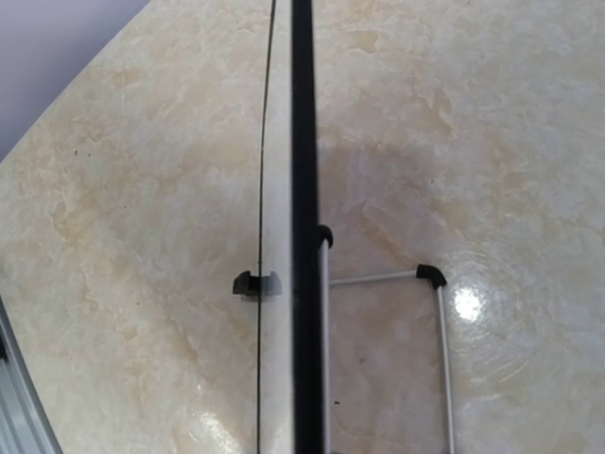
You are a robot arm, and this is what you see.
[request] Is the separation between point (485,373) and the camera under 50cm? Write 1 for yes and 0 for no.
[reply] 1
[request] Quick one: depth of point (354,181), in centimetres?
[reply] 41.9
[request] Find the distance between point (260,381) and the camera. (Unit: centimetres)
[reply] 38.5
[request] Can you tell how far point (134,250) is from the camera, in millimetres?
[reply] 486
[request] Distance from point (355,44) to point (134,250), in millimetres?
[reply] 310
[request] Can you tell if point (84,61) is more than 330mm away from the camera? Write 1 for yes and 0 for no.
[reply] 1
